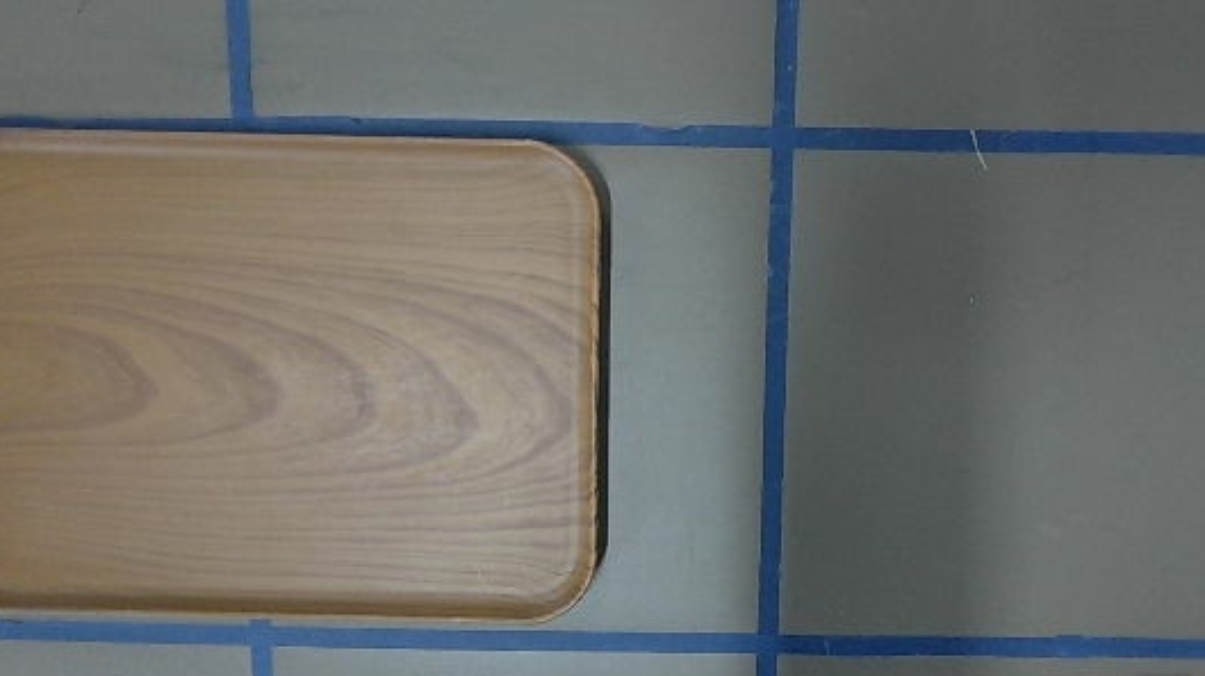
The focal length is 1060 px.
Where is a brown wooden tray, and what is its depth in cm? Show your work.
Location: (292, 367)
Endpoints: (288, 612), (295, 137)
Span in pixels = √((295 − 288)² + (612 − 137)²) = 475 px
Physical span ≈ 22.4 cm
Depth = focal length × physical span / span in pixels = 1060 × 22.4 / 475 = 50.0 cm
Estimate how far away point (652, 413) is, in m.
0.493
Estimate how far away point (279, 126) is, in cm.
47.7
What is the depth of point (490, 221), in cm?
48.0
